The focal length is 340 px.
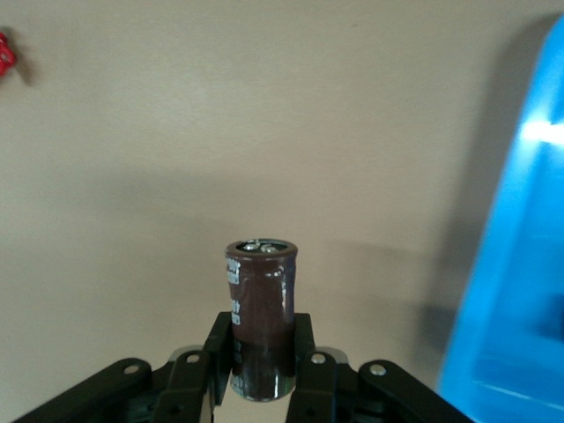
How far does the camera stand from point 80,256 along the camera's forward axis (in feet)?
0.961

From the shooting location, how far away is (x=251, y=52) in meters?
0.234

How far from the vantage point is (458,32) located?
0.672 feet

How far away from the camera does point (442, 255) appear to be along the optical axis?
226mm

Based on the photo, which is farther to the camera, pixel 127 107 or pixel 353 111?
pixel 127 107

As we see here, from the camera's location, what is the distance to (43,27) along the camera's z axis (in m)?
0.268

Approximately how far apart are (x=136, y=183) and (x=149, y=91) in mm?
72

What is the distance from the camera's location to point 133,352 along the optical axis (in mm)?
296

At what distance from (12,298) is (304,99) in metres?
0.323

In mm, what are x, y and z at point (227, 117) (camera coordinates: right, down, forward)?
(-41, -70, 245)

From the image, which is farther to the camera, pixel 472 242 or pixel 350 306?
pixel 350 306

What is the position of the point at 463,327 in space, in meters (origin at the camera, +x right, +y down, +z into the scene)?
(0.104, 0.065, 0.198)

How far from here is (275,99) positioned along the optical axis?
9.28 inches

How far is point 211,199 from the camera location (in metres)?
0.257

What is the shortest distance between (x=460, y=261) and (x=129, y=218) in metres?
0.249

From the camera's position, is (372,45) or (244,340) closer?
(244,340)

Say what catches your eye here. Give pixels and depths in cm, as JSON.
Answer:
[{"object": "dark brown cylindrical capacitor", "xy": [261, 319], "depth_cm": 12.7}]

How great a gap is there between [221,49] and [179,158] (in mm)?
84
